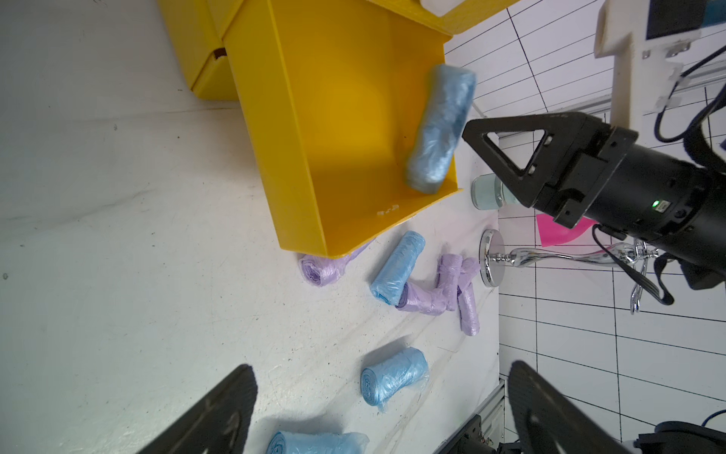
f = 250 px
- Give the along-axis distance from the fingertip plane to the light blue crinkly plastic roll near [439, 129].
- 18.9 centimeters
- In the gripper frame, how far must I translate up or down so I'm aligned with the light blue crinkly plastic roll near [439, 129]?
- up: 5.7 centimeters
- What's the left-right separation from the fingertips to the light blue crinkly plastic roll near [439, 129]?
- right: 6.1 centimeters
